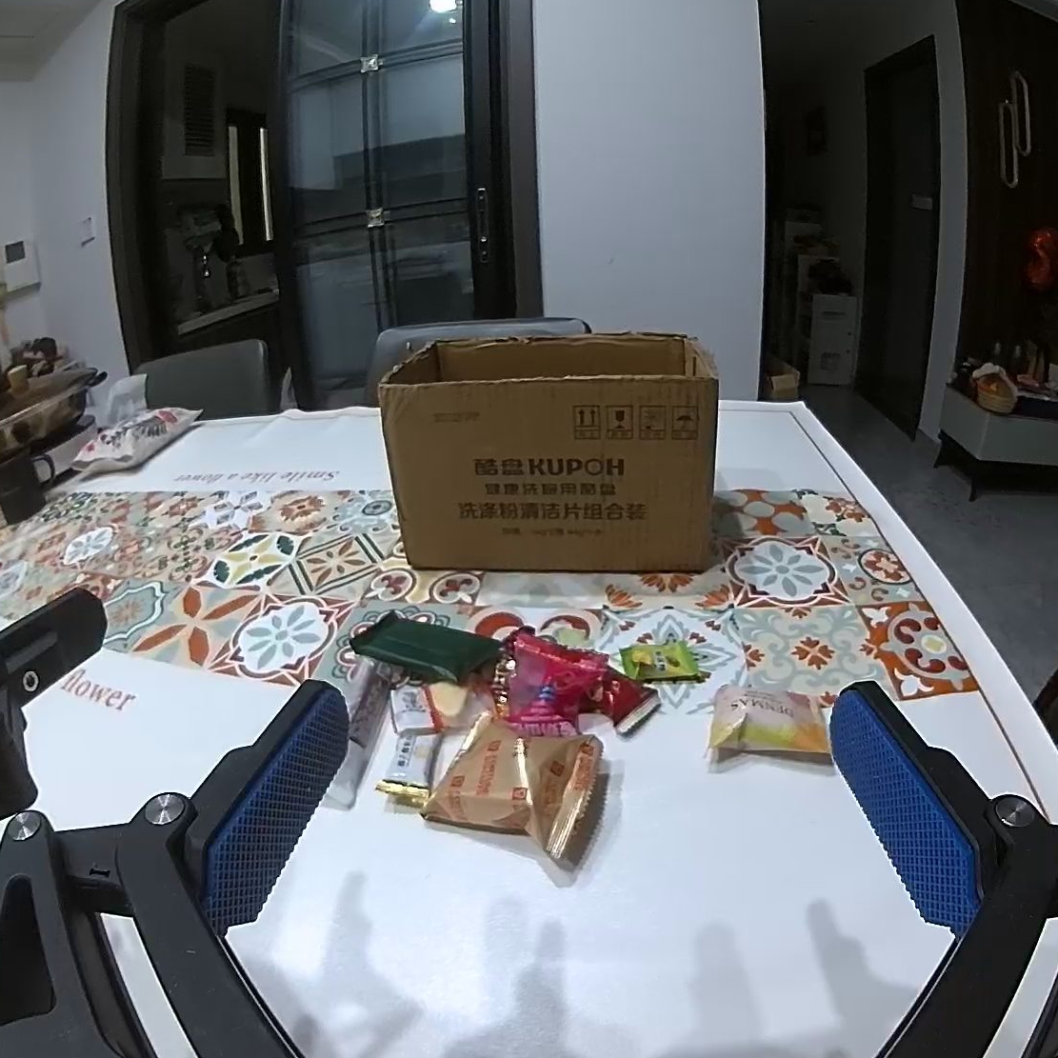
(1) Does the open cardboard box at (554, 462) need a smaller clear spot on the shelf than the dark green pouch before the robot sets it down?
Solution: No
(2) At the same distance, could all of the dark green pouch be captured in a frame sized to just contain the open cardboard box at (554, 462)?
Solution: Yes
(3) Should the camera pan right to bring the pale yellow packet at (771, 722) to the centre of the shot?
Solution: Yes
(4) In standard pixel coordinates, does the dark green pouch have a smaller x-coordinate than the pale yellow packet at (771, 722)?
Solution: Yes
